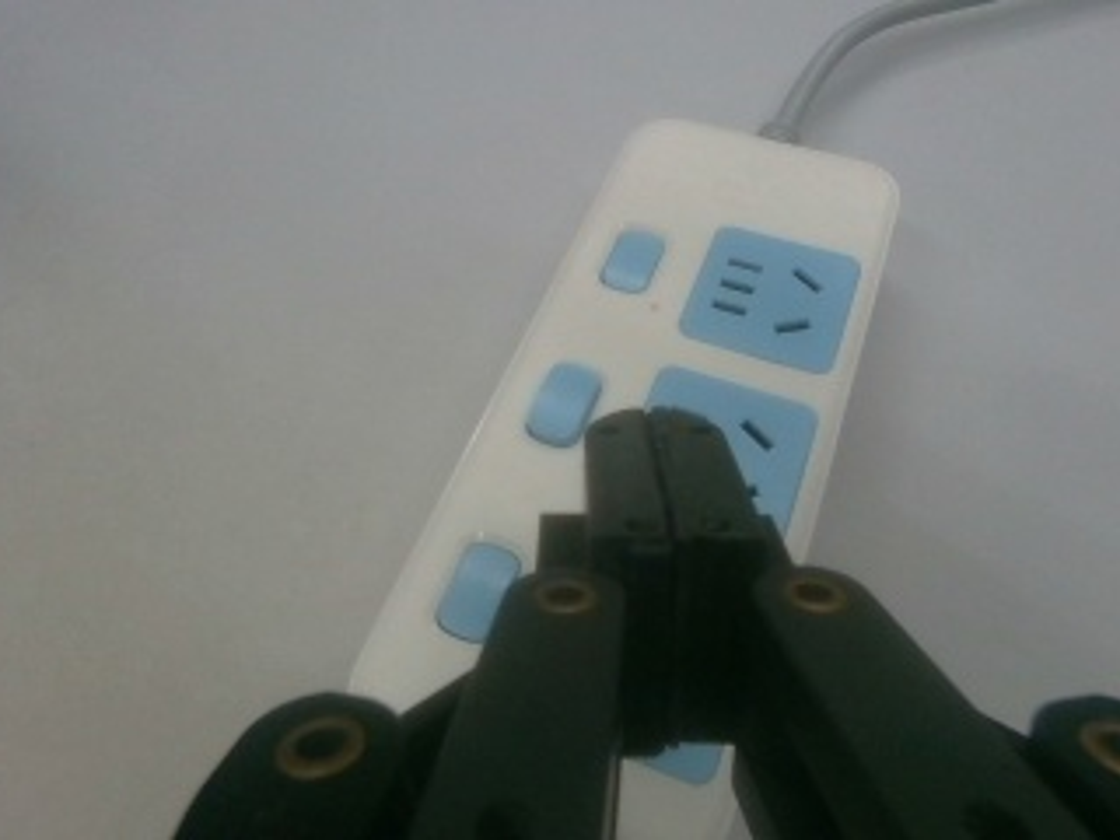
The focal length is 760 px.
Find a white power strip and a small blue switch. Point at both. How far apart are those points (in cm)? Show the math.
White power strip: pixel (708, 306), depth ≈ 17.0 cm
Small blue switch: pixel (568, 393), depth ≈ 16.0 cm
Gap in the image plane ≈ 3.7 cm
Depth gap = 17.0 - 16.0 = 1.0 cm
Total distance = √(gap in the image plane² + depth gap²) = √(3.7² + 1.0²) = 3.8 cm
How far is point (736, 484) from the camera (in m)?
0.088
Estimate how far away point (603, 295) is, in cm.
17.4
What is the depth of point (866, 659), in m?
0.062
